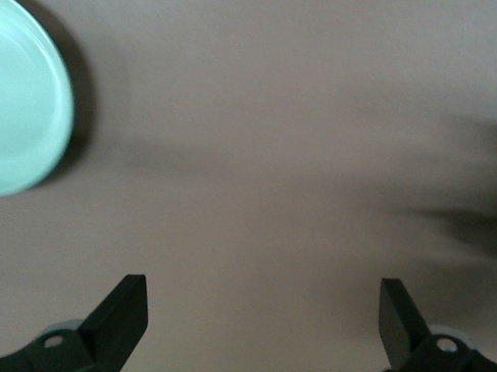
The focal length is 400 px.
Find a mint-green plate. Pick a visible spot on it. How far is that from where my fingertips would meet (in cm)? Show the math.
Where the fingertips would meet: at (264, 300), depth ≈ 16.4 cm
Mint-green plate: at (14, 85), depth ≈ 37.1 cm
Forward = object depth - fingertip depth = 37.1 - 16.4 = 20.7 cm
Right of the fingertips ≈ -24.9 cm
Down from the fingertips ≈ -12.5 cm
Distance = √(forward² + right² + down²) = √(20.7² + (-24.9)² + (-12.5)²) = 34.7 cm
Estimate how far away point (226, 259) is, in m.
0.419
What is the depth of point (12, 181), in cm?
38.4
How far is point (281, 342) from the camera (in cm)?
44.6
